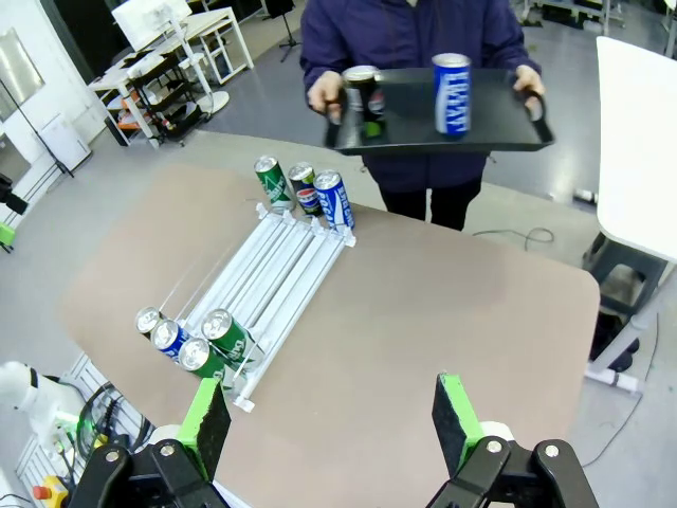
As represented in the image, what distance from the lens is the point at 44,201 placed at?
3.256m

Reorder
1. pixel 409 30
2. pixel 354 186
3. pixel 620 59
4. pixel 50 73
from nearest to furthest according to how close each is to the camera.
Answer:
1. pixel 409 30
2. pixel 620 59
3. pixel 354 186
4. pixel 50 73

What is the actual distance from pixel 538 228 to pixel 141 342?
5.379ft

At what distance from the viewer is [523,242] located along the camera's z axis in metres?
1.595

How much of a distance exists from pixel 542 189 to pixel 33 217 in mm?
4434

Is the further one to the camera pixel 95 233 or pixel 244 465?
pixel 95 233

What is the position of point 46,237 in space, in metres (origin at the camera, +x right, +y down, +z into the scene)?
(-2.536, -0.252, 2.749)

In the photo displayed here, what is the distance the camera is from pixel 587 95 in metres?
1.955

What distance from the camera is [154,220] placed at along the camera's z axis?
3.409 feet

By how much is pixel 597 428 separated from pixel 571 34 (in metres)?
3.072

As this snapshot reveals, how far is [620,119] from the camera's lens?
2.167 feet

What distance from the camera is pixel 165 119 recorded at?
8.992 feet

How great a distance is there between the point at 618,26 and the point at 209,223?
4168 mm

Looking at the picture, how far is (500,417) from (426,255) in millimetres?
316

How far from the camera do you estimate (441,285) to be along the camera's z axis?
2.106 ft

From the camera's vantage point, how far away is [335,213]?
0.725 metres

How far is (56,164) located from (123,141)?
982 millimetres

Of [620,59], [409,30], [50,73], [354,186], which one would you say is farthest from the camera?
[50,73]

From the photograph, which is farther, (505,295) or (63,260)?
(63,260)

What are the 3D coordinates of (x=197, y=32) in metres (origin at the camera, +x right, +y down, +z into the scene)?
(-1.046, -1.804, 2.477)

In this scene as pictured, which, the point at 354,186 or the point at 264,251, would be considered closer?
the point at 264,251

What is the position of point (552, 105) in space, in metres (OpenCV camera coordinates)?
(1.384, -1.012, 2.012)

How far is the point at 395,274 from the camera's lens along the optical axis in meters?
0.689
